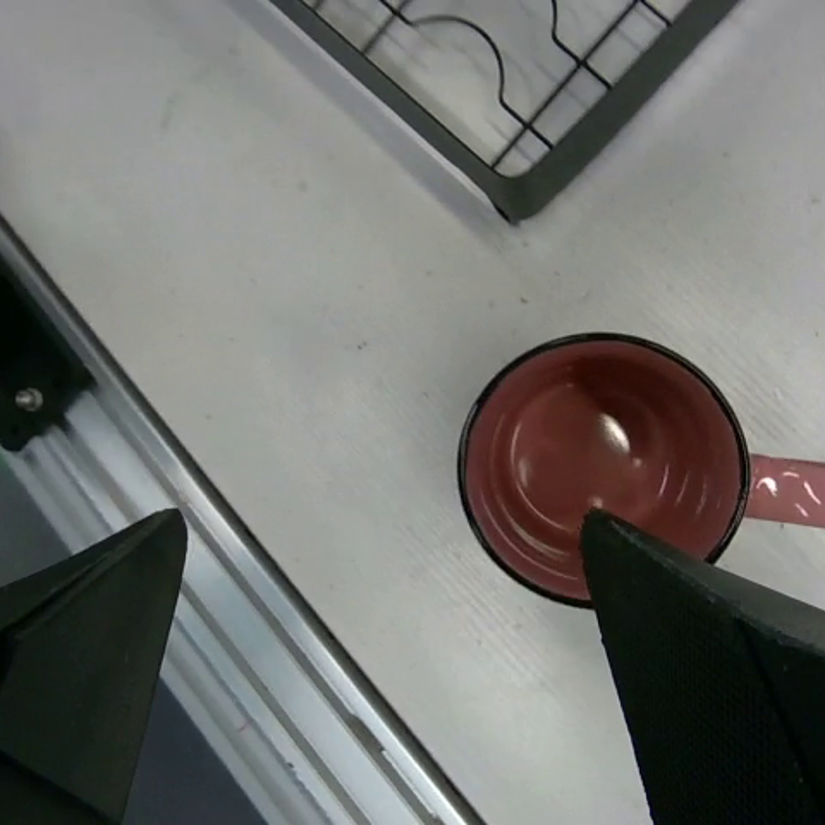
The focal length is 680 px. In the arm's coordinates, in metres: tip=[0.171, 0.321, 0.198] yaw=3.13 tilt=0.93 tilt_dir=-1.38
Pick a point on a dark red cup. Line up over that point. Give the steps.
Dark red cup: pixel (595, 456)
Where the gripper would land: (486, 470)
Offset right in the picture ≈ 0.052 m
Offset up in the picture ≈ 0.007 m
Picture right, in the arm's axes = (cos(yaw), sin(yaw)) = (cos(3.13), sin(3.13)) = (-1.000, 0.012)
Picture up, in the arm's axes = (-sin(yaw), cos(yaw)) = (-0.012, -1.000)
Move = offset right × picture right + offset up × picture up = 0.052 × (-1.000, 0.012) + 0.007 × (-0.012, -1.000) = (-0.052, -0.006) m
Goal = tip + move = (0.171, 0.321) + (-0.052, -0.006) = (0.119, 0.315) m
Length of the move = √((-0.052)² + (-0.006)²) = 0.052 m
Lined up to begin with (within 0.02 m)? 0.052 ≥ 0.02, so no
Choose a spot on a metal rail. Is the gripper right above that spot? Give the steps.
Metal rail: pixel (236, 571)
Where the gripper would land: (486, 470)
Offset right in the picture ≈ -0.133 m
Offset up in the picture ≈ -0.056 m
Picture right, in the arm's axes = (cos(yaw), sin(yaw)) = (cos(3.13), sin(3.13)) = (-1.000, 0.012)
Picture up, in the arm's axes = (-sin(yaw), cos(yaw)) = (-0.012, -1.000)
Move = offset right × picture right + offset up × picture up = -0.133 × (-1.000, 0.012) + (-0.056) × (-0.012, -1.000) = (0.134, 0.054) m
Goal = tip + move = (0.171, 0.321) + (0.134, 0.054) = (0.305, 0.375) m
Length of the move = √(0.134² + 0.054²) = 0.144 m
Lined up (within 0.02 m)? 0.144 ≥ 0.02, so no
